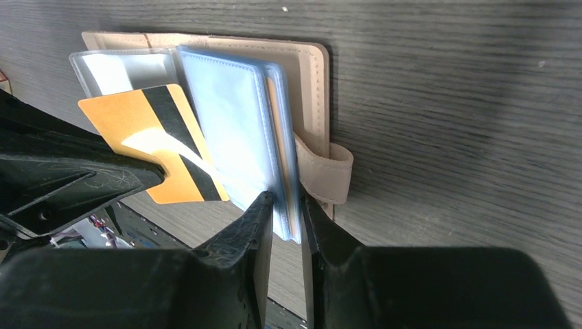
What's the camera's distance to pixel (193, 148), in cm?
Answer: 17.4 cm.
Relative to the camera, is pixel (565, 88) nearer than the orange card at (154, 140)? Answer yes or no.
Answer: Yes.
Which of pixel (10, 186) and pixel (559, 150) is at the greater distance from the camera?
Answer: Pixel (10, 186).
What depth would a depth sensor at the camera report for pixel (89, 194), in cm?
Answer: 17.8 cm.
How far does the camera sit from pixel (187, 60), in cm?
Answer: 14.3 cm.
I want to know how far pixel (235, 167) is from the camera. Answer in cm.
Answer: 16.0 cm.
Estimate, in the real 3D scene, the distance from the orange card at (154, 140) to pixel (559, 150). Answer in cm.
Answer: 17.7 cm.
